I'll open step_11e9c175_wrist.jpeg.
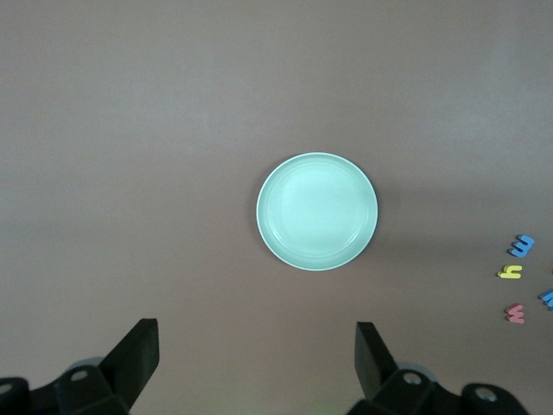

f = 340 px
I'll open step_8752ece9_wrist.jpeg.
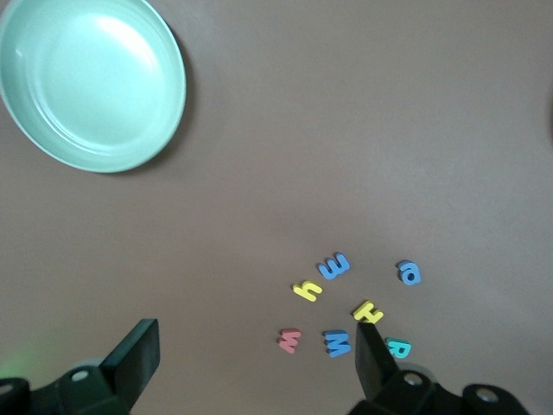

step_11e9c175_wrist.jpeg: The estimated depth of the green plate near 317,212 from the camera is 574 mm.
